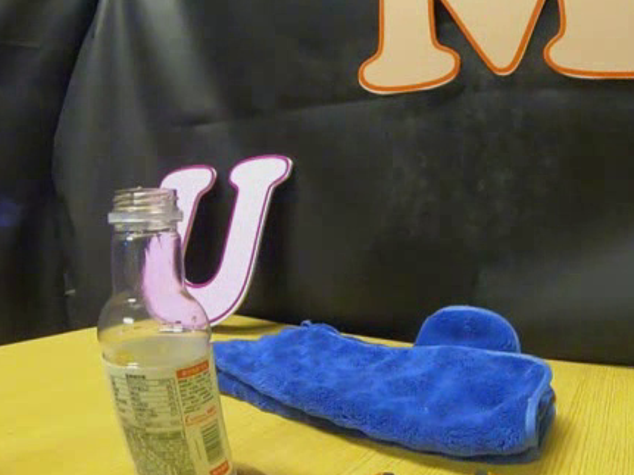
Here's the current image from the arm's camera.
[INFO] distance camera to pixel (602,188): 438 millimetres
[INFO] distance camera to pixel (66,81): 1053 millimetres
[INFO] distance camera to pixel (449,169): 539 millimetres
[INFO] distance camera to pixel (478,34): 488 millimetres
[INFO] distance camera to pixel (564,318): 488 millimetres
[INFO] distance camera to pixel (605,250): 449 millimetres
